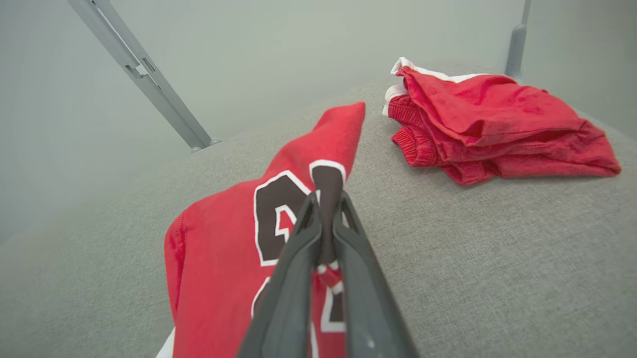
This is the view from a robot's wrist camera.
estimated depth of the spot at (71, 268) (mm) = 306
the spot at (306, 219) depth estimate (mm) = 86
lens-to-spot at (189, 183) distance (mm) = 357
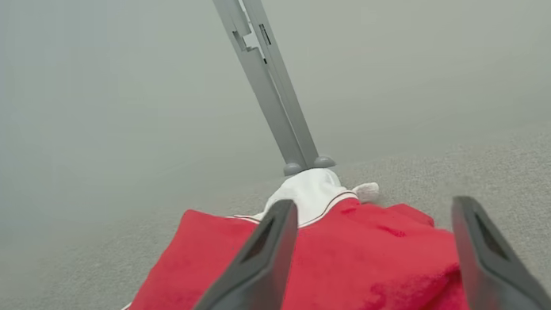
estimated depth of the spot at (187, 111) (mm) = 816
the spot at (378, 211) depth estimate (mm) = 266
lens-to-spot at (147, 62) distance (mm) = 790
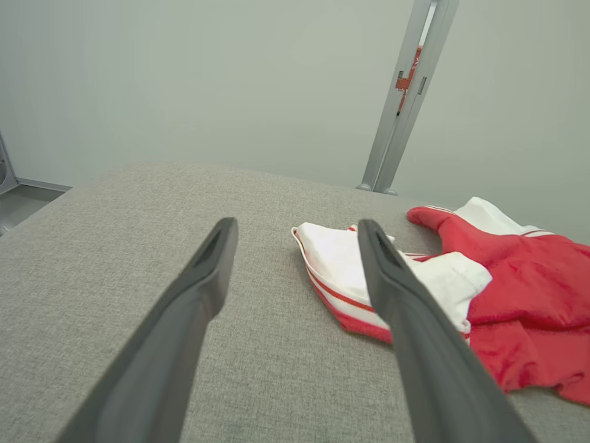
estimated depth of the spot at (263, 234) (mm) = 303
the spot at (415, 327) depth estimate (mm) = 69
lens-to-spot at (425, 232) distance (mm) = 355
